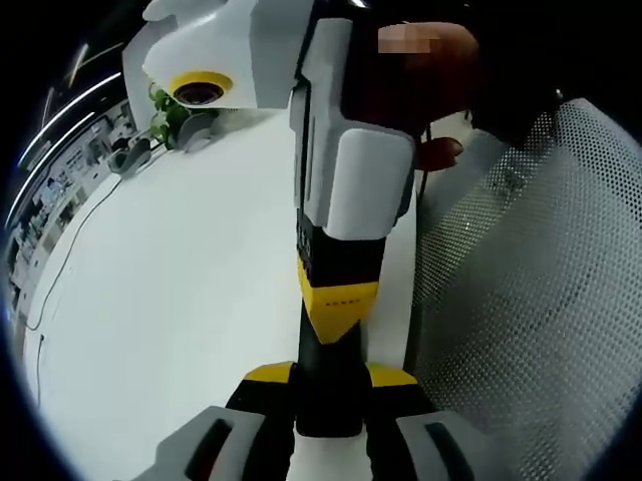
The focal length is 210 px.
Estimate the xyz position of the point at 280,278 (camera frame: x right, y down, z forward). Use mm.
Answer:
(-41, 16, 163)

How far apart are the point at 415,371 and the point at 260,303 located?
4.75 inches

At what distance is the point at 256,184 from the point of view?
249 mm

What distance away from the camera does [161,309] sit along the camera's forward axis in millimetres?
142

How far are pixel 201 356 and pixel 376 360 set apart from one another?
124 mm

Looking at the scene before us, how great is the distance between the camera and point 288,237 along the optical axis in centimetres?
19.0

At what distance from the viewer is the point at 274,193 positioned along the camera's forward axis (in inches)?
9.22

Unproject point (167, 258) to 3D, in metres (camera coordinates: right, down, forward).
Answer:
(-0.178, 0.000, 0.178)

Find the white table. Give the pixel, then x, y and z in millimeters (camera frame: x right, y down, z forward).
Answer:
(171, 291), at (-150, 31, 154)

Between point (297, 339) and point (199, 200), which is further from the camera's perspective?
point (199, 200)

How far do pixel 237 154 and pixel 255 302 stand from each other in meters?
0.298

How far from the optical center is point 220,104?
7.4 centimetres

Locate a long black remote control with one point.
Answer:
(327, 396)

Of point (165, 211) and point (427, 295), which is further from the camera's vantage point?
point (165, 211)

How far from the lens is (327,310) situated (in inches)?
3.00

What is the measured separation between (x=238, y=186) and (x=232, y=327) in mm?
190

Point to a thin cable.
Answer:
[60,272]

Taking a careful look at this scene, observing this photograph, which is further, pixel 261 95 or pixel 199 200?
pixel 199 200

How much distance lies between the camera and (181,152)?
38.7cm

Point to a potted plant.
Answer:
(166, 115)

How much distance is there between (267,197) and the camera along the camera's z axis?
229mm
